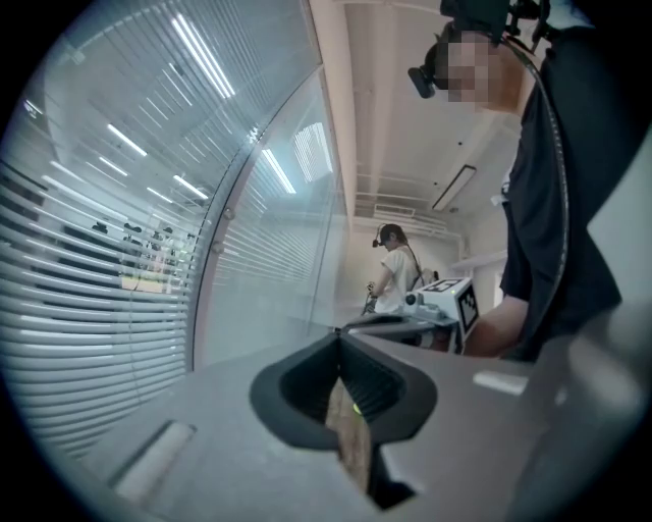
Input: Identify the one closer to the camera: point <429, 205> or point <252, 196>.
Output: Point <252, 196>.
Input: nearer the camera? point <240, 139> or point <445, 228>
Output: Point <240, 139>.
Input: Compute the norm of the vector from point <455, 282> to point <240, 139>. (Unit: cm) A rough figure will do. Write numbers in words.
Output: Sixty-six centimetres.
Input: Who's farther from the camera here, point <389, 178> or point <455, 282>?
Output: Point <389, 178>.
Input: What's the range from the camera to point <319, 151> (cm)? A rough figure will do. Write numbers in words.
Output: One hundred nine centimetres.
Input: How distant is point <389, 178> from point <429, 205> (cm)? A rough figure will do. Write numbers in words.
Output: One hundred thirty-five centimetres.
